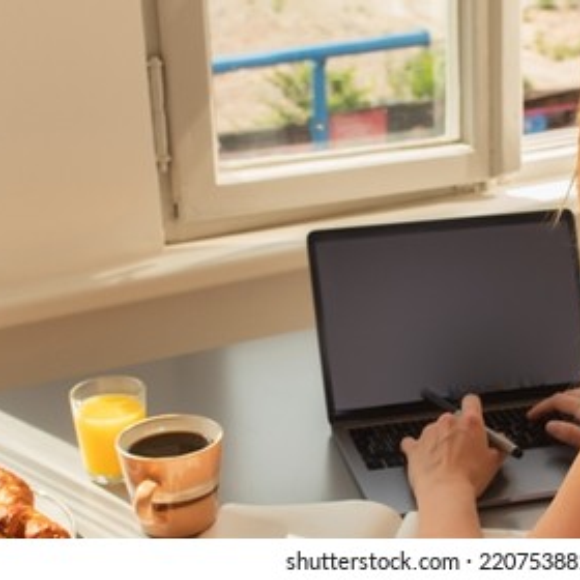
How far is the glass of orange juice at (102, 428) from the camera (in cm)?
122.0
